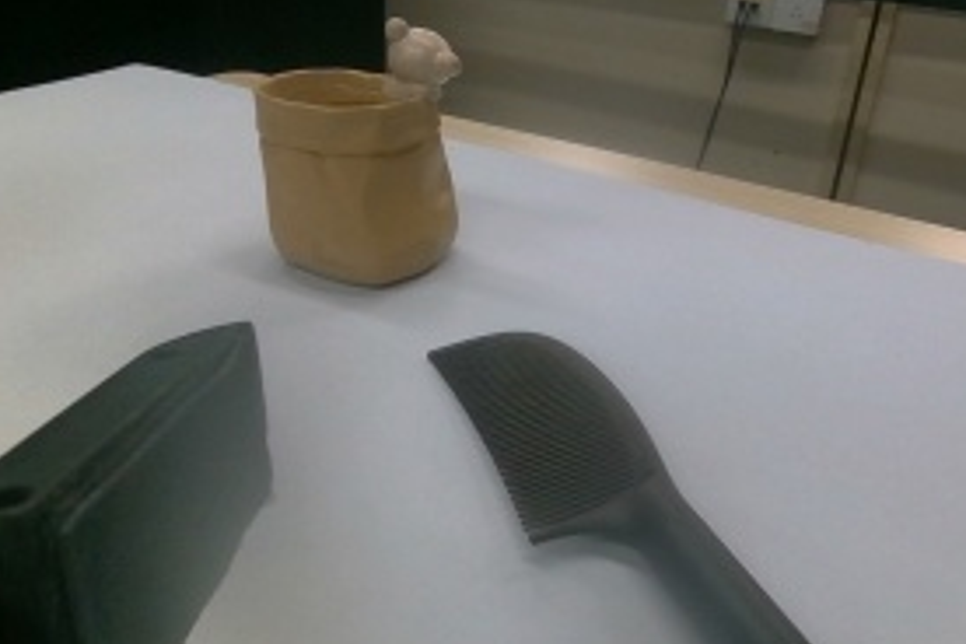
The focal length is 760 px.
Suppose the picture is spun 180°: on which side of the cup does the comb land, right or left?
left
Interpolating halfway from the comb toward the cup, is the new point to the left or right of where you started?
left
